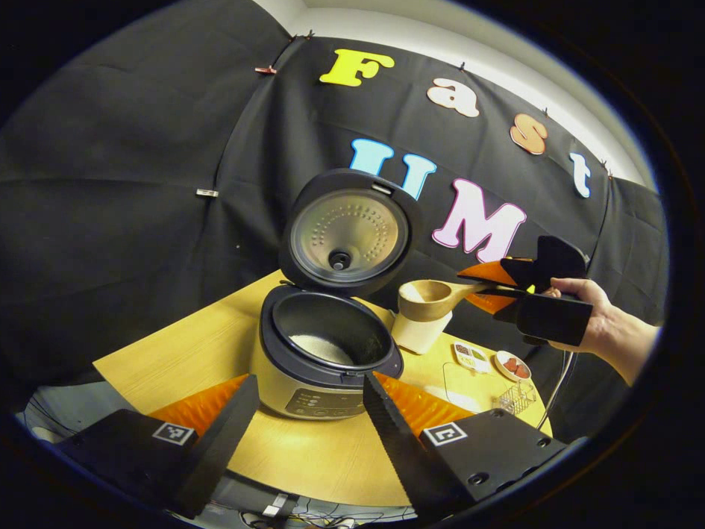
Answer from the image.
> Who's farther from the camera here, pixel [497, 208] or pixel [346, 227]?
Pixel [497, 208]
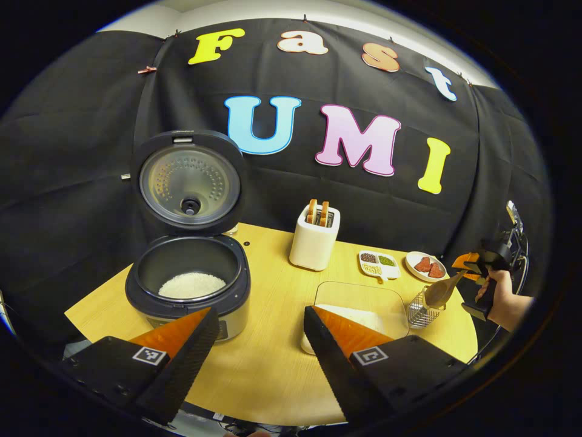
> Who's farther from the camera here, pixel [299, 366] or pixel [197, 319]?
Pixel [299, 366]
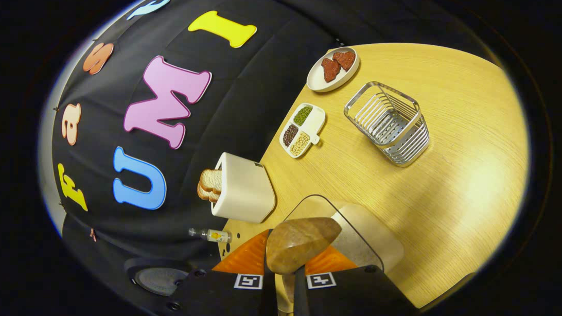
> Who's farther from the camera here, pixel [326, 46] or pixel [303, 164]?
Pixel [326, 46]
